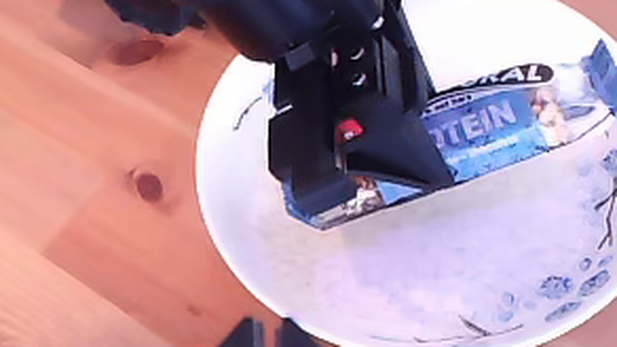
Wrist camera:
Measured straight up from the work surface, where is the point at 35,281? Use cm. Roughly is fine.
0 centimeters.
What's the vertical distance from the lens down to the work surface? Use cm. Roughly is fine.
38 centimeters.
